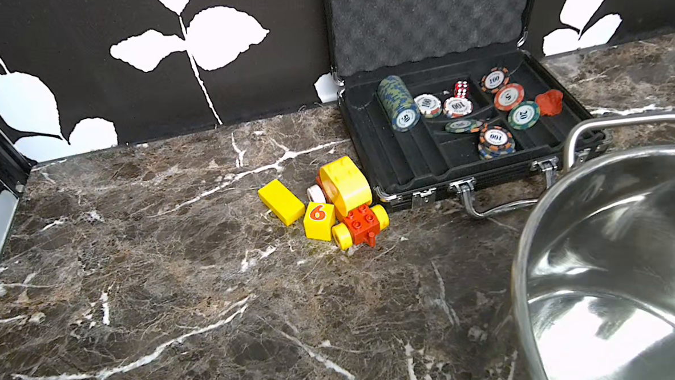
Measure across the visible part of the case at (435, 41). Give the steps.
True size ≈ 29.6 cm
Endpoints: (331, 59), (525, 27)
Size in pixels = √((525 − 331)² + (59 − 27)²) = 197 px
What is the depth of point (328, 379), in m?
0.352
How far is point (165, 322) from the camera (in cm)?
39.3
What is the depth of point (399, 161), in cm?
48.9
